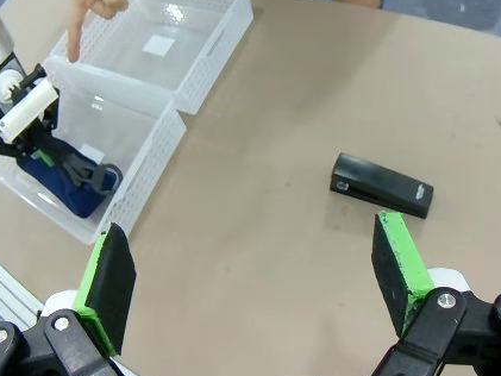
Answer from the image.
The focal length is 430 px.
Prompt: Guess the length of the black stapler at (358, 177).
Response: My estimate is 0.110 meters.

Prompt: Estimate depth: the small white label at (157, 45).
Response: Its depth is about 0.681 meters.

